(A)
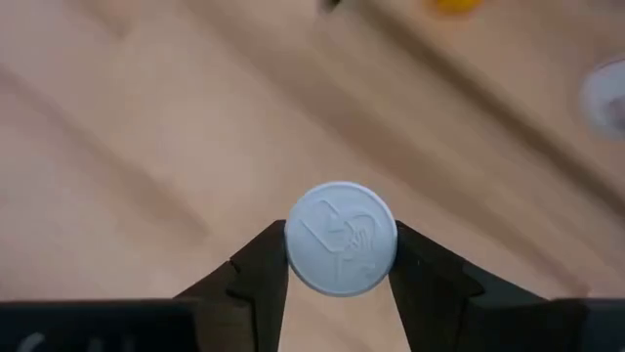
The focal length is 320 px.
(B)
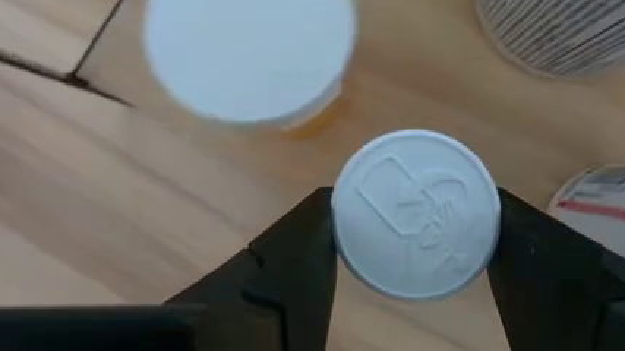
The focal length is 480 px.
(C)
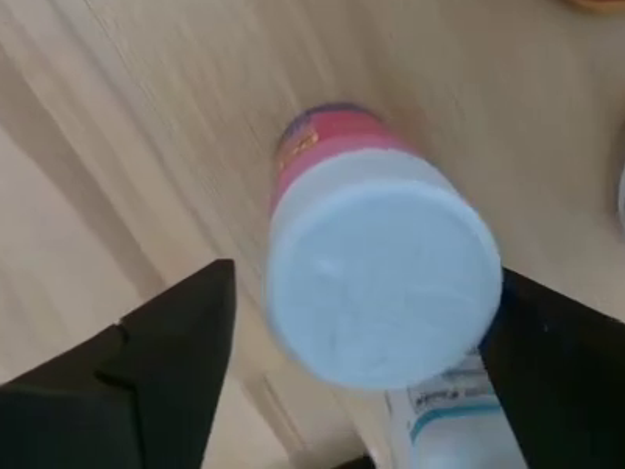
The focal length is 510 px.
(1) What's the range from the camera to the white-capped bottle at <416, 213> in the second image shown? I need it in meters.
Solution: 0.094 meters
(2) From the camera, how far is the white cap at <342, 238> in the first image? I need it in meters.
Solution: 0.089 meters
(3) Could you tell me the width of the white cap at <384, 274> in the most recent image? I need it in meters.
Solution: 0.036 meters
